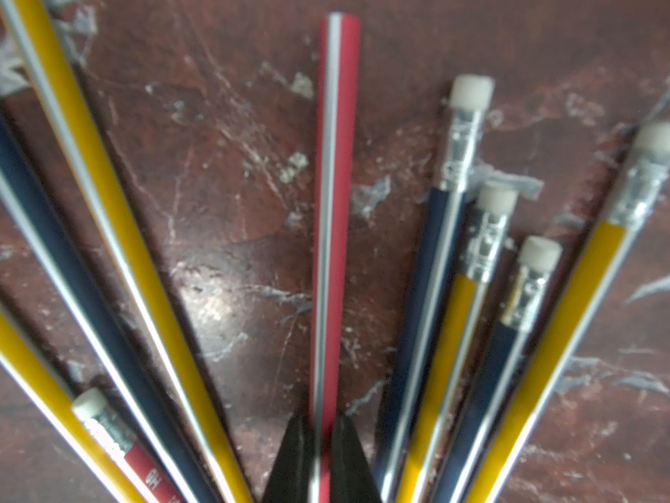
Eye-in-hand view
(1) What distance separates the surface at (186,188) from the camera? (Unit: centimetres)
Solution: That's 7.1 cm.
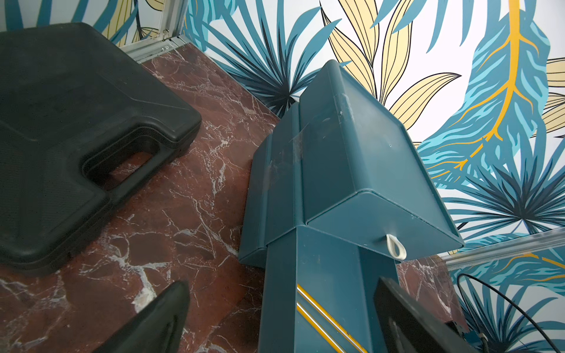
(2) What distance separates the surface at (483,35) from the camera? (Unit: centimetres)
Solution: That's 38.9 cm.
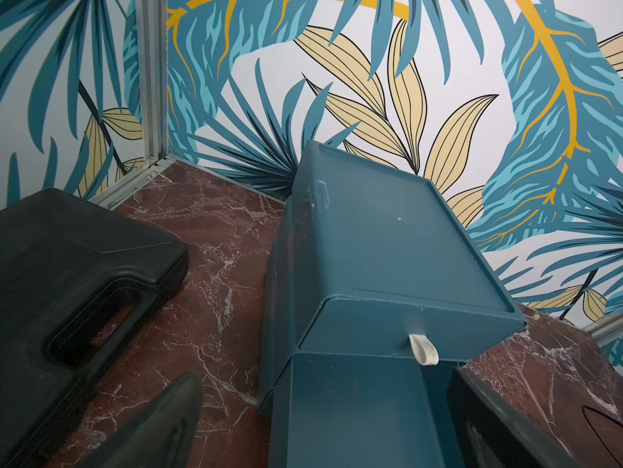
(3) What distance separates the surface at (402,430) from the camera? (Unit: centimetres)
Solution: That's 26.4 cm.
